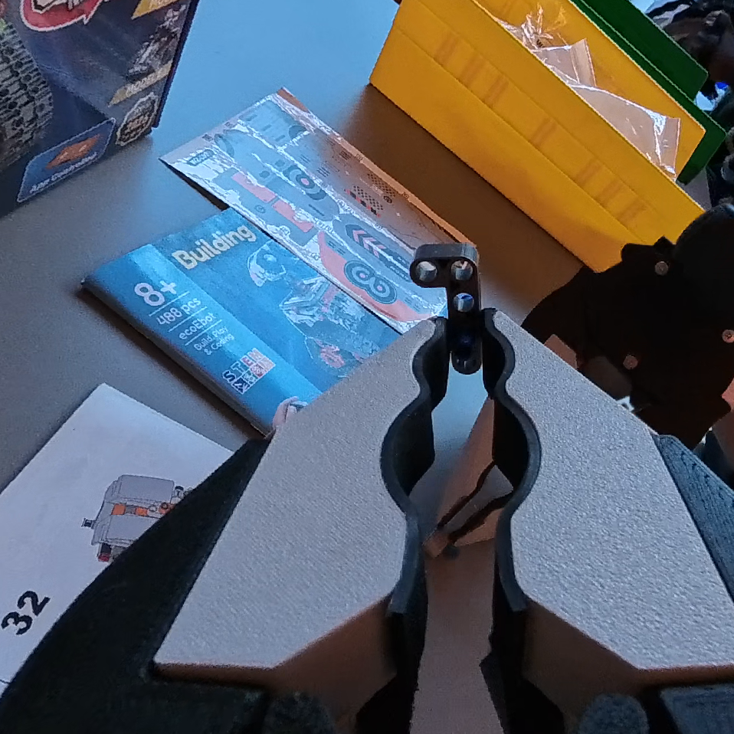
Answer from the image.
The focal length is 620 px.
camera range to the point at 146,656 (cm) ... 7.0
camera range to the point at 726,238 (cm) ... 16.8
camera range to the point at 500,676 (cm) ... 26.1
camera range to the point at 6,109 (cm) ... 23.2
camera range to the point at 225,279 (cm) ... 31.4
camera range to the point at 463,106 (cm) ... 47.4
